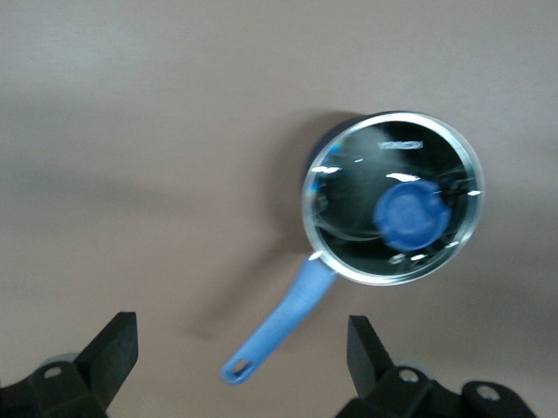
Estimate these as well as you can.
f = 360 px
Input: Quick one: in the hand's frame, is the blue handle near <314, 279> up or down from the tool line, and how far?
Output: Down: 3.7 centimeters
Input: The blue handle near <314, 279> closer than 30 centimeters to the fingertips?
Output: Yep
